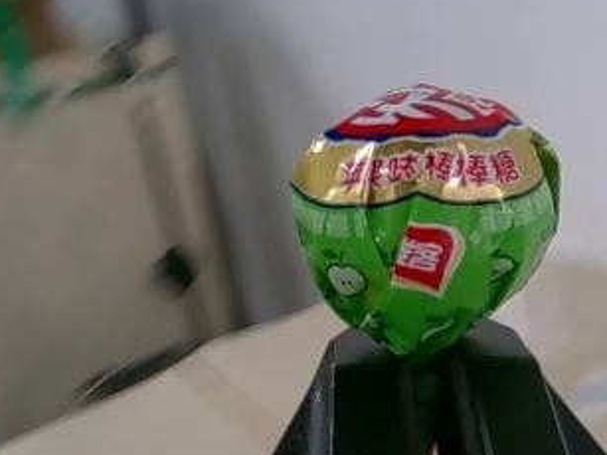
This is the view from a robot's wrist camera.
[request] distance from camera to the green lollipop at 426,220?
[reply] 0.073 m
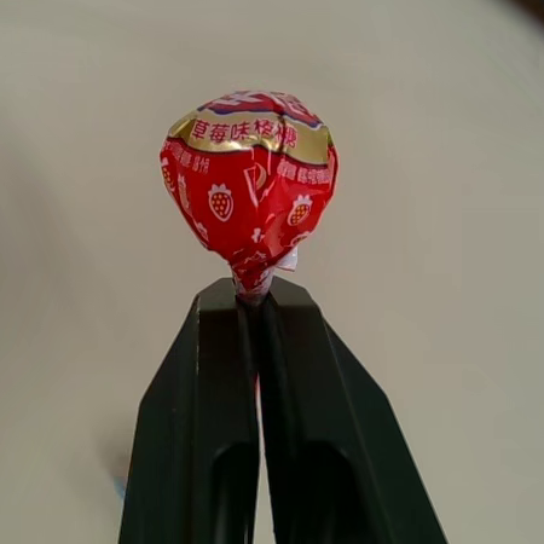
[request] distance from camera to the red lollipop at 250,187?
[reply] 0.075 m
